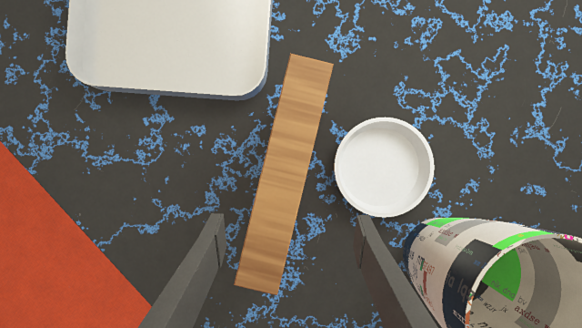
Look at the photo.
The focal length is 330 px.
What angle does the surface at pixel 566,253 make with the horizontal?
88 deg
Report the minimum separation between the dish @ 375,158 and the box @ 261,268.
2.8 centimeters
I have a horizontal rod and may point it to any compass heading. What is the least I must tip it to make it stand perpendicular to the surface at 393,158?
90 deg
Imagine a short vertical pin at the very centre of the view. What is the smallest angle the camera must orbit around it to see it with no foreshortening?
90 deg
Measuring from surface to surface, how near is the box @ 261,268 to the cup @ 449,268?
10.3 centimeters
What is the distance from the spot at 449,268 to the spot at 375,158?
13.0 centimeters
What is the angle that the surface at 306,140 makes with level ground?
0 deg
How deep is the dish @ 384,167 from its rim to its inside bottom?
1.5 centimeters
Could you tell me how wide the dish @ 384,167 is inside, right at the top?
8.5 centimeters
